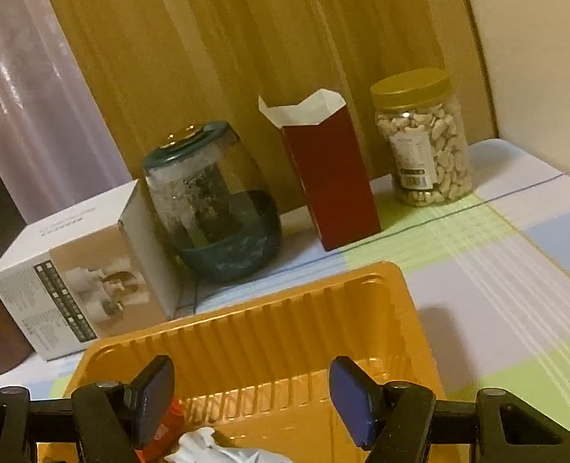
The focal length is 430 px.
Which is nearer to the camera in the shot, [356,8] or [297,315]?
[297,315]

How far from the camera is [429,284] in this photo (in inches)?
14.47

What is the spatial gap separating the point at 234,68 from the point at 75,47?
0.668ft

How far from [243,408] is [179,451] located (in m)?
0.068

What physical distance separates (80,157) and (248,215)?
111.6 cm

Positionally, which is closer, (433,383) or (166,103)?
(433,383)

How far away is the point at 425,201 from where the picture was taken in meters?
0.476

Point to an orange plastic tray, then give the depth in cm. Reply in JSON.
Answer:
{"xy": [253, 324], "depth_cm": 32.0}

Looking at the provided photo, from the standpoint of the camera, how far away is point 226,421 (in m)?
0.308

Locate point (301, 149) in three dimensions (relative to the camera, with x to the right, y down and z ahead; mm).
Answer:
(17, -79, 417)

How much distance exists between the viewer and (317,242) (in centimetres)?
49.7

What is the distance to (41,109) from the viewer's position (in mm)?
1240

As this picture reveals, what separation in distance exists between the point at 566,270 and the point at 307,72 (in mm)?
371

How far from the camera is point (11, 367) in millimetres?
465

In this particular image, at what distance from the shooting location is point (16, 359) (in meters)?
0.469

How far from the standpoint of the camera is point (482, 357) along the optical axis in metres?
0.280

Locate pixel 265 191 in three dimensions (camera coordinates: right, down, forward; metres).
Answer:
(-0.021, -0.044, 0.478)

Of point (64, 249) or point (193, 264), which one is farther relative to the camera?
point (193, 264)

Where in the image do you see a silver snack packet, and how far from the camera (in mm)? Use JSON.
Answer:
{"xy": [236, 460], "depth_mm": 238}
